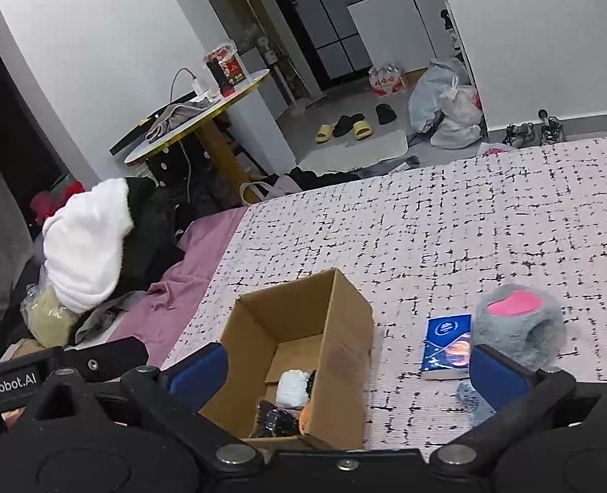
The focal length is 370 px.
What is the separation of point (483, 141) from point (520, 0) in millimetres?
666

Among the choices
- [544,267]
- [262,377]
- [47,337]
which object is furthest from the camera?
[47,337]

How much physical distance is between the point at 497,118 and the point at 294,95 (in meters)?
2.309

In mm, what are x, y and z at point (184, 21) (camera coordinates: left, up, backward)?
(622, 1107, -1558)

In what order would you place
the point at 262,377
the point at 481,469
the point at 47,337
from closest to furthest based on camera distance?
the point at 481,469, the point at 262,377, the point at 47,337

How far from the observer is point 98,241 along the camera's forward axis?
0.851m

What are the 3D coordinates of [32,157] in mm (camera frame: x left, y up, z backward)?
(2181, 708, -2364)

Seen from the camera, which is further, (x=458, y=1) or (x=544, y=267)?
(x=458, y=1)

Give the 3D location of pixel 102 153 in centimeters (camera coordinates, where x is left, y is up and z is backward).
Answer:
(101.1, 45.7, -163.8)

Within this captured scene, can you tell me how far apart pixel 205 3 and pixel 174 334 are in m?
1.790

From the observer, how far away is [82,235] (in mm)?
854

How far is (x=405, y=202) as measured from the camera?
639mm

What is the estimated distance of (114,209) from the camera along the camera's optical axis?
84.6 cm

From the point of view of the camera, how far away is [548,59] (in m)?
1.121

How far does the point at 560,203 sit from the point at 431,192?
0.231 m

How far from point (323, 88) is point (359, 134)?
155.5 centimetres

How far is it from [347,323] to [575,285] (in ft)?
0.888

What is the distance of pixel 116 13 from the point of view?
58.57 inches

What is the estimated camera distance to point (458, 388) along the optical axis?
333 mm

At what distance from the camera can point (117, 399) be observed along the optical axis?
3.01 inches

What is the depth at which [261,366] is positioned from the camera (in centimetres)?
46.5

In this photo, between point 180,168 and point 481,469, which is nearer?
point 481,469

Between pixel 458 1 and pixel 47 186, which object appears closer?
pixel 458 1
